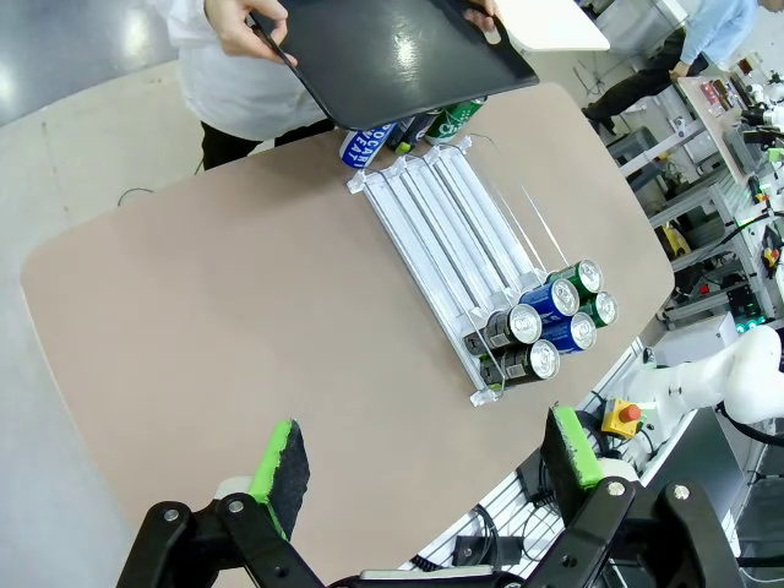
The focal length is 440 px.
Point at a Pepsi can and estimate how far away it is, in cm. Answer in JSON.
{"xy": [556, 299], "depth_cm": 56.3}
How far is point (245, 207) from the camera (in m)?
0.569
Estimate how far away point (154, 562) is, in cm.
7.2
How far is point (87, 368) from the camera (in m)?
0.437
